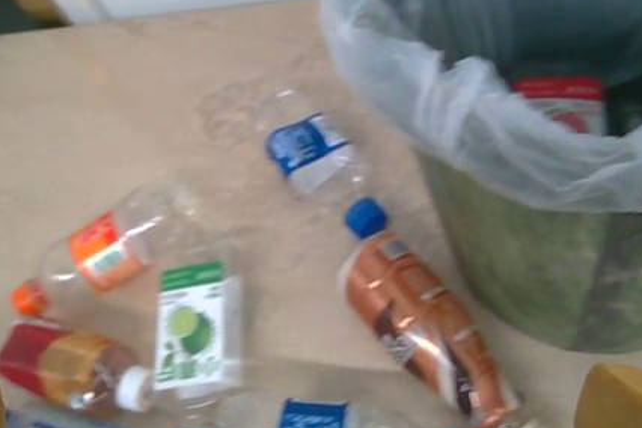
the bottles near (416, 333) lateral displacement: 7.9 cm to the right
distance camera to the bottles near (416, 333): 37.0 cm
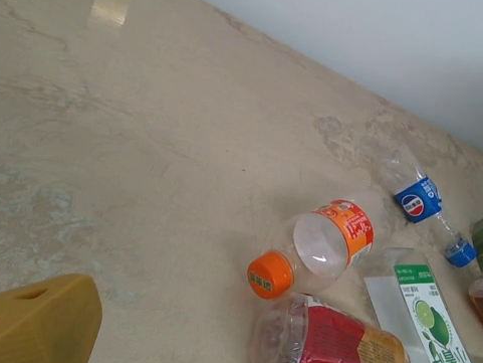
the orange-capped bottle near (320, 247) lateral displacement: 2.5 cm to the right
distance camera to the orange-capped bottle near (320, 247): 30.9 cm
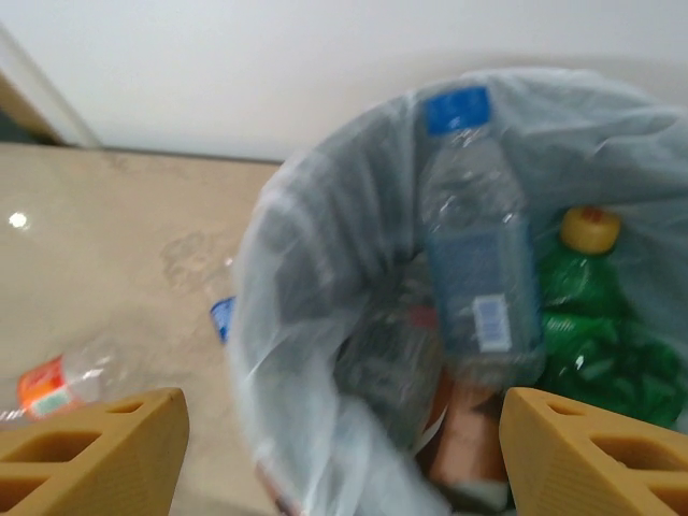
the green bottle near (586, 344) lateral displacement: 13.6 cm to the right
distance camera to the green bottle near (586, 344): 23.7 cm
